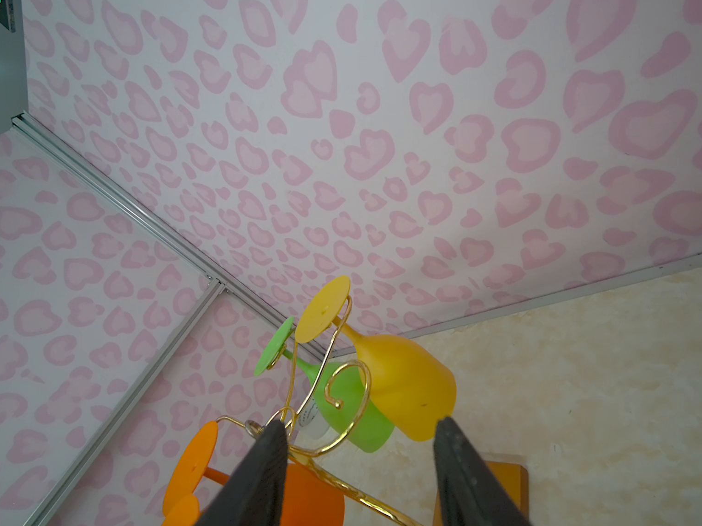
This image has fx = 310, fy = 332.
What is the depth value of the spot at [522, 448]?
41.3 cm
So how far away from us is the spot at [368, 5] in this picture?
37.0 cm
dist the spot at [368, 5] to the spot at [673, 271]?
51.4 cm
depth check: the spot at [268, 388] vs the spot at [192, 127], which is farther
the spot at [268, 388]
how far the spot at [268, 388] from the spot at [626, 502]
80.3 cm
